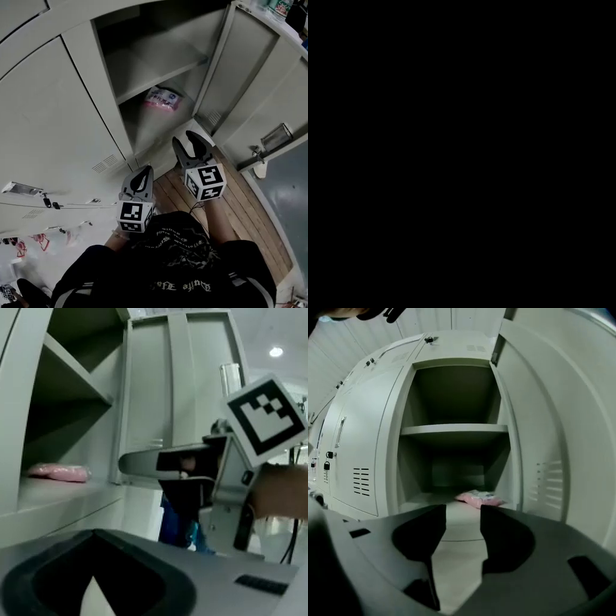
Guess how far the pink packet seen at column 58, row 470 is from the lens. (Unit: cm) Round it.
26 cm
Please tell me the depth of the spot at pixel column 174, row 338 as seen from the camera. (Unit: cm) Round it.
33 cm
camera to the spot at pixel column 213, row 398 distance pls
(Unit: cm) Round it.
33 cm
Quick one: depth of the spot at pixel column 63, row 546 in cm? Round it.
7 cm
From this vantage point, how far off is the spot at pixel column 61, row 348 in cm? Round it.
17 cm
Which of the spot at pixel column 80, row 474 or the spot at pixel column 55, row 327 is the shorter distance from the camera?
the spot at pixel column 80, row 474
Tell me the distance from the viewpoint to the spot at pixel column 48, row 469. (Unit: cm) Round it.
25 cm
